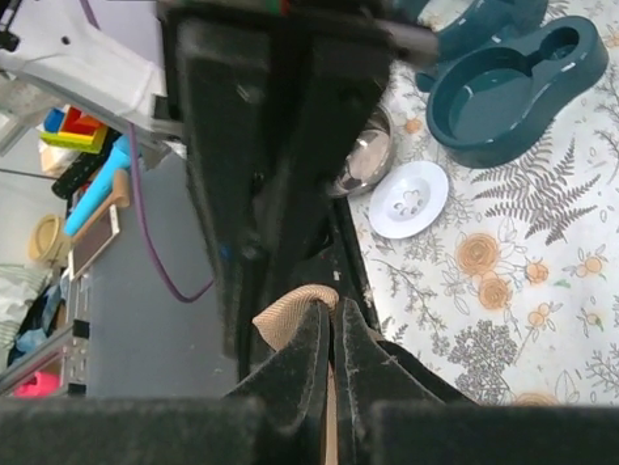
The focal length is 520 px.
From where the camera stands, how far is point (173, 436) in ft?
0.109

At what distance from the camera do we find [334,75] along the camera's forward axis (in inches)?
5.32

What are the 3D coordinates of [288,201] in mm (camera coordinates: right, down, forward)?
(-6, -10, 166)

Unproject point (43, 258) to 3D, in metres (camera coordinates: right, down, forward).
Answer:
(-1.169, 0.117, 2.322)

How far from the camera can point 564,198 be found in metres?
0.420

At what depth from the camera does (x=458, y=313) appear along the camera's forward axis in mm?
446

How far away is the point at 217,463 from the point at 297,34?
125 millimetres

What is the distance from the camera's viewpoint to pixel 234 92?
0.140 meters

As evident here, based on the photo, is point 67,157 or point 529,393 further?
point 67,157

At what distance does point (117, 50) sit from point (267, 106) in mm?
361

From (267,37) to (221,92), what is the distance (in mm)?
19

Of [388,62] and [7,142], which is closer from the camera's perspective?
[388,62]

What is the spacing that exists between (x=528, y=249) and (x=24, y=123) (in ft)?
3.181

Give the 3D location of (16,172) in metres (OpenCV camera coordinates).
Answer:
(-1.386, -0.284, 2.508)

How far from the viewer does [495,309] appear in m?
0.425

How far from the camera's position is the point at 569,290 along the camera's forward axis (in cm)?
39.1

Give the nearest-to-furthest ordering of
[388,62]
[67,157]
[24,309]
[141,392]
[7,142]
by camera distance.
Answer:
[388,62] → [141,392] → [67,157] → [7,142] → [24,309]

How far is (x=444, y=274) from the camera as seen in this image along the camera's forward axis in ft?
1.538

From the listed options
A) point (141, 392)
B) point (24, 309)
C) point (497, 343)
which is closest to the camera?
point (497, 343)

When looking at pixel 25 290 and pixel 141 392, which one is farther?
pixel 25 290

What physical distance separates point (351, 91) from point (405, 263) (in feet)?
1.236

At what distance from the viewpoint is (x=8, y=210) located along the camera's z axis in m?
2.418

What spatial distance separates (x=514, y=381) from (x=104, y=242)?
74.1 cm
